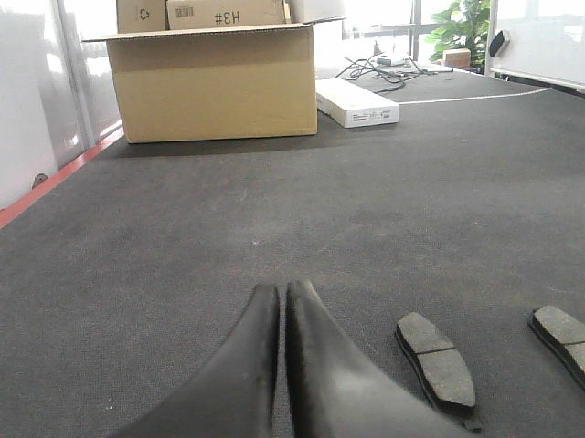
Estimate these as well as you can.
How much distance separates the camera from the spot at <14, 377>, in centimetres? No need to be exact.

37 cm

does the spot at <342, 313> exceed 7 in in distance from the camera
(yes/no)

yes

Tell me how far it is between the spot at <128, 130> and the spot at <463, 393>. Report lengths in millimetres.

973 mm

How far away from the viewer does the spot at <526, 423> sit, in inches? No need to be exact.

12 in

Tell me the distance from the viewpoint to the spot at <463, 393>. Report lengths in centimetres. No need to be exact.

31 cm

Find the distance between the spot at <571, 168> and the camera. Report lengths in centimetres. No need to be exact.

74 cm

